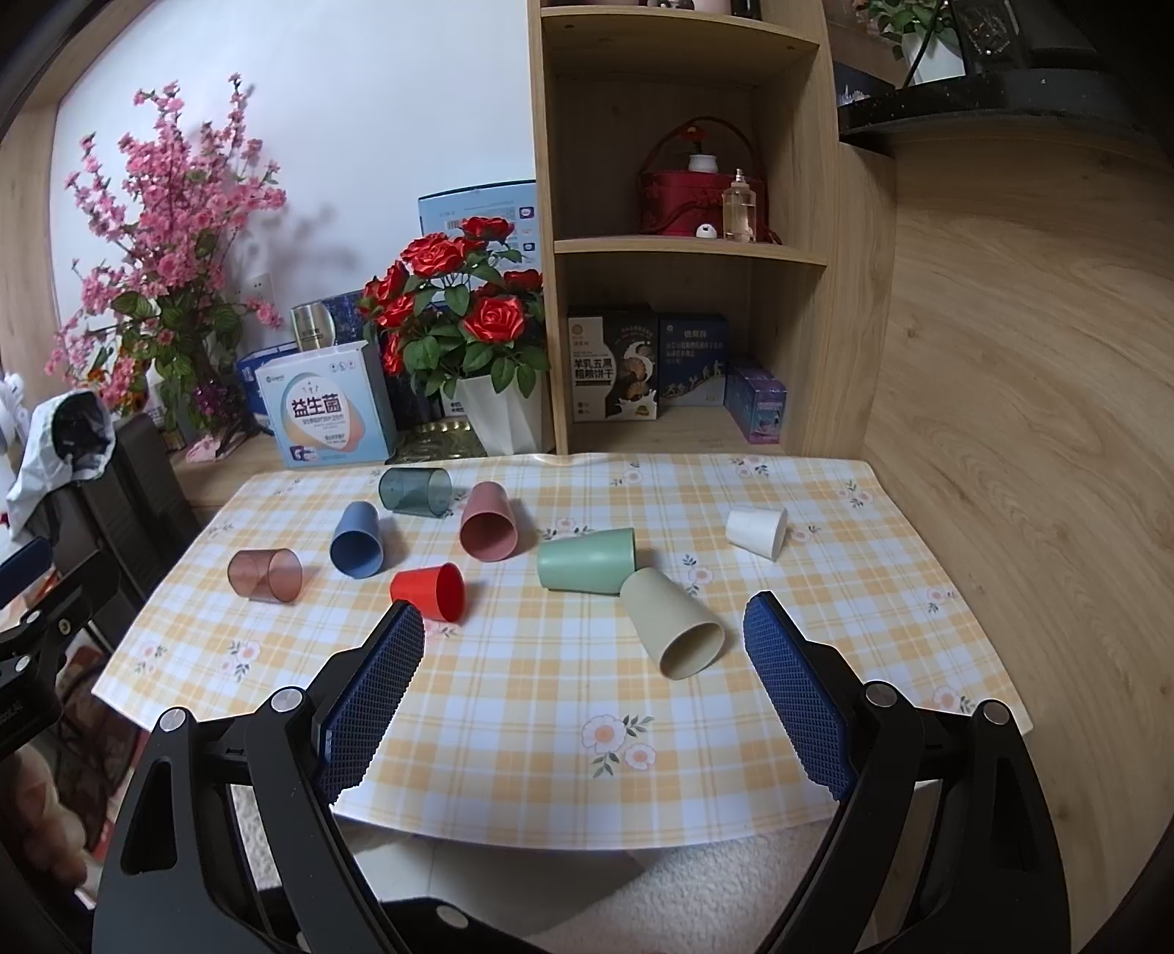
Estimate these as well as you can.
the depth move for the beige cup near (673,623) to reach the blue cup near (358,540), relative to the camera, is farther
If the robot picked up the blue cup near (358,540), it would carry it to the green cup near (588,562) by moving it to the right in the frame.
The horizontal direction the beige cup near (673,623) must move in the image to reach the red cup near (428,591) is left.
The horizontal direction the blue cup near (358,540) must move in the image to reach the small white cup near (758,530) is right.
